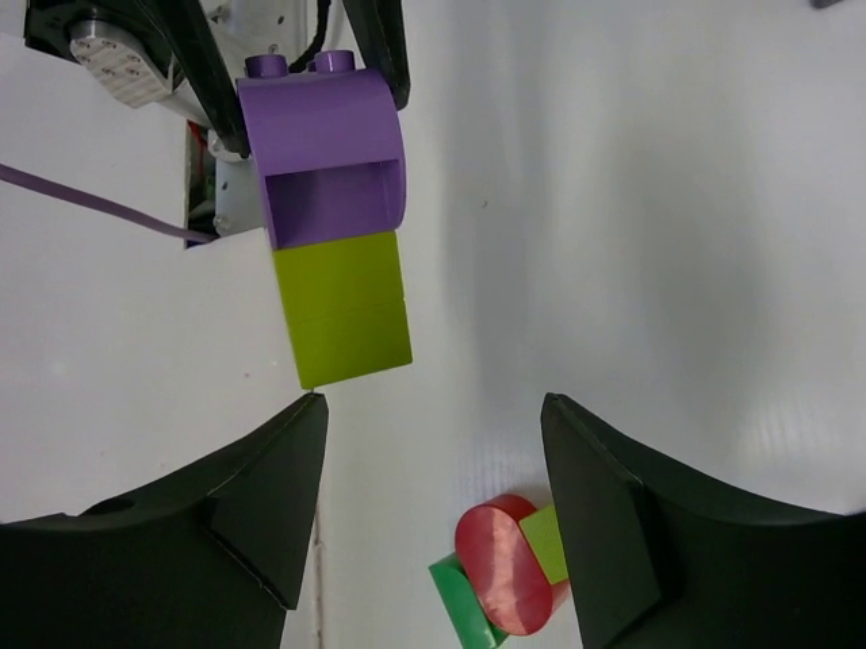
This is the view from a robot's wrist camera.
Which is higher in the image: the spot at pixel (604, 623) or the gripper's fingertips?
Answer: The gripper's fingertips
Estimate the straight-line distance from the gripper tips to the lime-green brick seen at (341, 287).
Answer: 4 centimetres
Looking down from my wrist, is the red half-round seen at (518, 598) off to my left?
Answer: No
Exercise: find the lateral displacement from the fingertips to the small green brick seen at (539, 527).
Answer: Right by 5 centimetres
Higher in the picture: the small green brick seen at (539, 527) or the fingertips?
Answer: The fingertips
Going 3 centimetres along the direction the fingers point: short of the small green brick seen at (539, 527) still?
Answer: No
